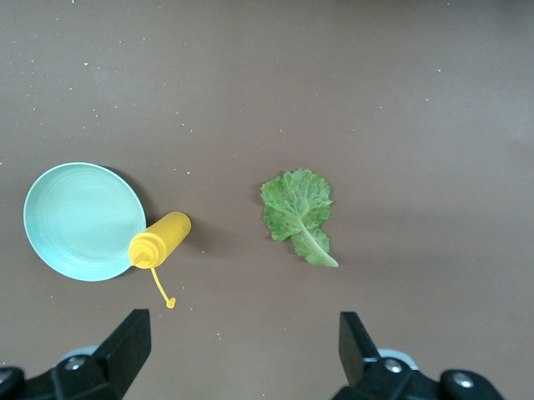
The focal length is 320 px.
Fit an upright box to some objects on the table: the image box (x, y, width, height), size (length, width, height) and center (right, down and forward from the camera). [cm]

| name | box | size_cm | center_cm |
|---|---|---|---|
| yellow squeeze bottle | [128, 212, 63, 96] | [9.3, 4.3, 15.6] | [-12.9, 6.8, 46.8] |
| green lettuce leaf | [261, 169, 78, 98] | [15.4, 10.9, 2.8] | [5.0, 3.1, 52.3] |

